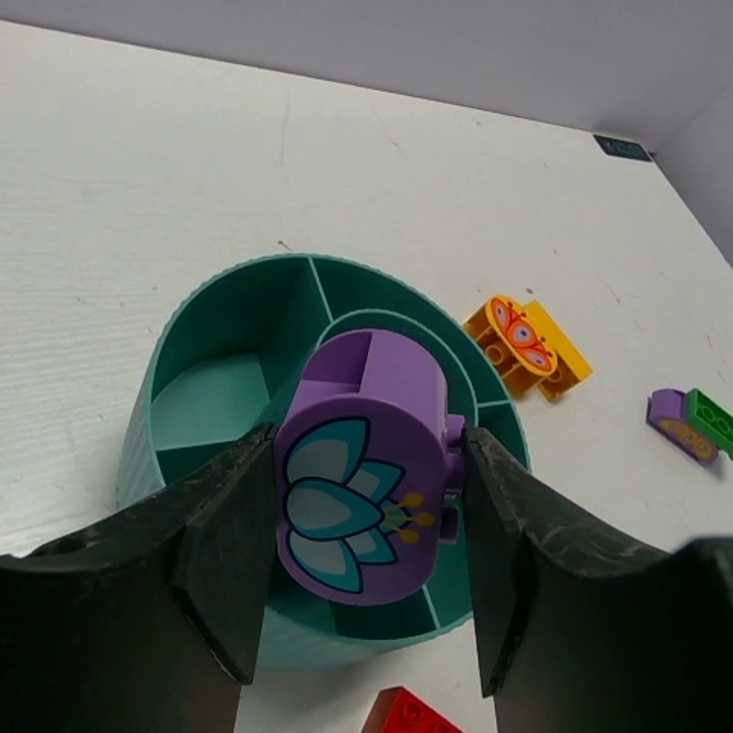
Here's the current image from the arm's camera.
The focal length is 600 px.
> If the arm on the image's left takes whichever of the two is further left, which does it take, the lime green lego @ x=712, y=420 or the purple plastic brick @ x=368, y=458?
The purple plastic brick
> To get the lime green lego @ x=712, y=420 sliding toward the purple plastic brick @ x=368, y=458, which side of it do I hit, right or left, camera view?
Right
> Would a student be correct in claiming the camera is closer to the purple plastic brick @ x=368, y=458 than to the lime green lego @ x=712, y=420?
Yes
